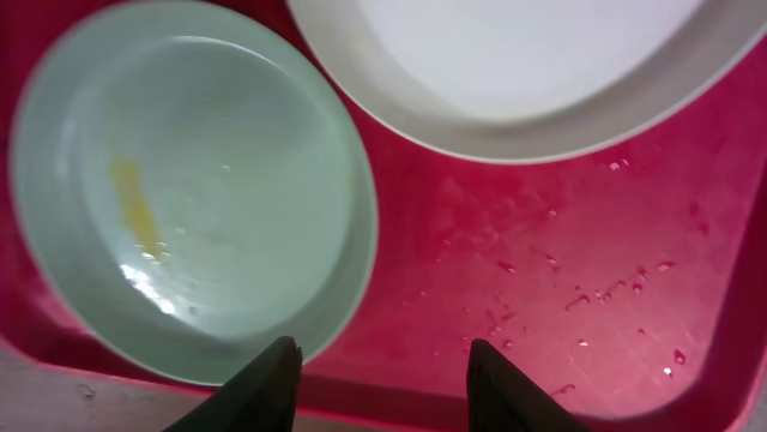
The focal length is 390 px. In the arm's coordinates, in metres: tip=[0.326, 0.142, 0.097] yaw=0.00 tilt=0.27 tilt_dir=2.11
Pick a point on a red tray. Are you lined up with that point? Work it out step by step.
Red tray: pixel (584, 259)
Going straight down, the gripper lands at: (409, 245)
Gap right in the image: about 0.081 m
Gap up in the image: about -0.002 m
Image right, in the arm's axes = (cos(yaw), sin(yaw)) = (cos(0.00), sin(0.00)) = (1.000, 0.000)
Image up, in the arm's axes = (-sin(yaw), cos(yaw)) = (0.000, 1.000)
Move = gap right * image right + gap up * image up = 0.081 * (1.000, 0.000) + (-0.002) * (0.000, 1.000) = (0.081, -0.002) m
Goal = tip + move = (0.326, 0.142) + (0.081, -0.002) = (0.407, 0.140) m
Distance to move = sqrt(0.081^2 + (-0.002)^2) = 0.081 m
Lined up (within 0.02 m)? 0.081 >= 0.02, so no
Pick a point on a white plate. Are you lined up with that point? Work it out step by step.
White plate: pixel (195, 193)
Going straight down, the gripper lands at: (409, 245)
Gap right in the image: about -0.114 m
Gap up in the image: about 0.023 m
Image right, in the arm's axes = (cos(yaw), sin(yaw)) = (cos(0.00), sin(0.00)) = (1.000, 0.000)
Image up, in the arm's axes = (-sin(yaw), cos(yaw)) = (0.000, 1.000)
Move = gap right * image right + gap up * image up = -0.114 * (1.000, 0.000) + 0.023 * (0.000, 1.000) = (-0.114, 0.023) m
Goal = tip + move = (0.326, 0.142) + (-0.114, 0.023) = (0.212, 0.165) m
Distance to move = sqrt((-0.114)^2 + 0.023^2) = 0.116 m
Lined up (within 0.02 m)? 0.116 >= 0.02, so no
